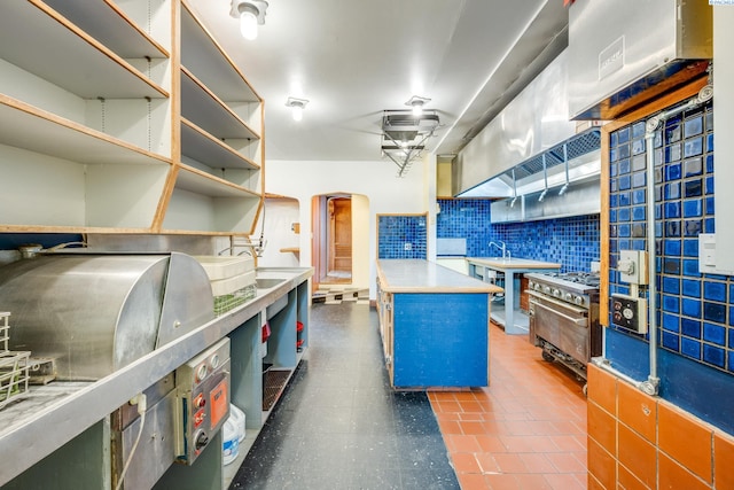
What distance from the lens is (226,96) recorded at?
8.79 ft

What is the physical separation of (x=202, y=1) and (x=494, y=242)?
17.2ft

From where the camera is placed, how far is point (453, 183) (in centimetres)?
542

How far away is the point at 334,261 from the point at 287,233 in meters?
2.24

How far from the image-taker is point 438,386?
258 centimetres

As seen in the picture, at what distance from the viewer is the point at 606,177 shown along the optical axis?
1298 millimetres

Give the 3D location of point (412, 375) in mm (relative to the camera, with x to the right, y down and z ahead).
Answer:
(378, 1092, 2545)

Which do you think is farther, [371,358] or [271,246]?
[271,246]

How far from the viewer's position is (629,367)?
47.1 inches

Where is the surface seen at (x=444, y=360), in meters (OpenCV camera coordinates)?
(0.64, 0.96, 2.53)

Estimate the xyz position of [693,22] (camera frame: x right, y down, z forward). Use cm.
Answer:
(91, -62, 85)

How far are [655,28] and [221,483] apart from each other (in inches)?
95.7

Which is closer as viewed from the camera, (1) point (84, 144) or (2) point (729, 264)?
(2) point (729, 264)

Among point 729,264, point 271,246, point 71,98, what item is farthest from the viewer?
point 271,246

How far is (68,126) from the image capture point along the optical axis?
1.02m

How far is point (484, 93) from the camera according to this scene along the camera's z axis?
3092 millimetres

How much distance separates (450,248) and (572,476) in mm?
4193

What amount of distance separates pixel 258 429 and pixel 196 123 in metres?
2.32

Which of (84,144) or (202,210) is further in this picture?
(202,210)

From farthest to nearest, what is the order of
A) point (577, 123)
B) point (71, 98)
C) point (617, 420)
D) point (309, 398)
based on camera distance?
point (309, 398), point (577, 123), point (71, 98), point (617, 420)

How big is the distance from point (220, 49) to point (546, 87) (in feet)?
7.97

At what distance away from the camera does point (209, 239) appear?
106 inches

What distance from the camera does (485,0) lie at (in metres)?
1.87
